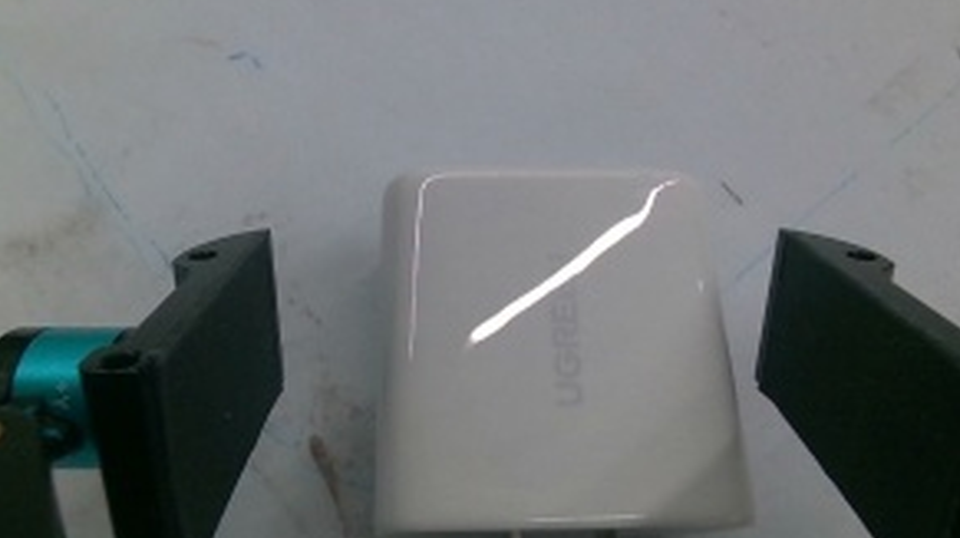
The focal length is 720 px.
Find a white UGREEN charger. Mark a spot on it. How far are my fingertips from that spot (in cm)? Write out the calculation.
Where the fingertips would meet: pixel (520, 318), depth ~ 11.4 cm
White UGREEN charger: pixel (559, 420), depth ~ 8.8 cm
Forward = object depth - fingertip depth = 8.8 - 11.4 = -2.6 cm
Right of the fingertips ~ 0.3 cm
Down from the fingertips ~ 1.1 cm
Straight-line distance = sqrt(forward**2 + right**2 + down**2) = sqrt((-2.6)**2 + 0.3**2 + 1.1**2) = 2.8 cm
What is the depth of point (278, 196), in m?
0.129
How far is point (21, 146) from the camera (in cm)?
13.0
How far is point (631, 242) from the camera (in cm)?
9.8
